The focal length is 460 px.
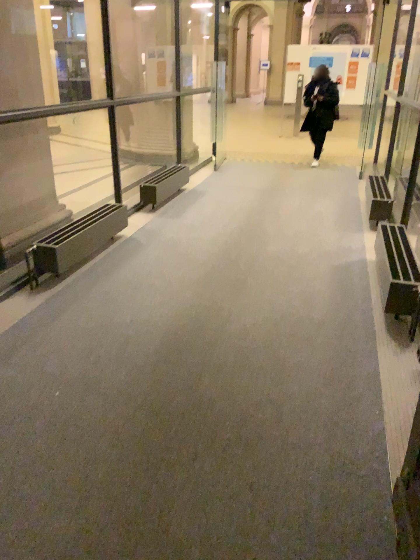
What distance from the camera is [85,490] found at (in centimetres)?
173

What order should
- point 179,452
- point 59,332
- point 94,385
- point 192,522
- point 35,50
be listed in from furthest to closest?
1. point 35,50
2. point 59,332
3. point 94,385
4. point 179,452
5. point 192,522

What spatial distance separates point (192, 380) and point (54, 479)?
81 cm

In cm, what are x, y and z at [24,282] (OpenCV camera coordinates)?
(-131, 6, 330)

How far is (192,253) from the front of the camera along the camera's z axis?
3975 mm

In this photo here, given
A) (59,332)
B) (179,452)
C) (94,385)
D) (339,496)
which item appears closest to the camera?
(339,496)

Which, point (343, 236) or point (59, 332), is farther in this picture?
point (343, 236)

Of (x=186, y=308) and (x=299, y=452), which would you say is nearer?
(x=299, y=452)

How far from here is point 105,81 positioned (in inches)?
169

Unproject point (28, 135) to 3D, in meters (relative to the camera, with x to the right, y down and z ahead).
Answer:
(-1.48, -1.13, 3.81)

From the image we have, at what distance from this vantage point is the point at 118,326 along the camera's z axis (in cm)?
285

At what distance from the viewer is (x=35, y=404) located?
216 centimetres

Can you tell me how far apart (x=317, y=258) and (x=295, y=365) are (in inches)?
64.4

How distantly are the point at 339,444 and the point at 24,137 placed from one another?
10.8 feet

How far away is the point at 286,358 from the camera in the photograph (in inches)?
100

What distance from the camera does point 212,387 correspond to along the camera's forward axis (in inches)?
90.9

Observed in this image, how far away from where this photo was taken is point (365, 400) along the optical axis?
223cm

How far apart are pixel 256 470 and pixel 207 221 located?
10.8ft

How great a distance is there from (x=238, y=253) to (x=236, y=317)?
1.12m

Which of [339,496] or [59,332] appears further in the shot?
[59,332]

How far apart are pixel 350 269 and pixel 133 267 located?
5.69 feet

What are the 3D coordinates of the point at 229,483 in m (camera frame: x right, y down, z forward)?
(0.08, 0.80, 1.77)

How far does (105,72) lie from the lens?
168 inches
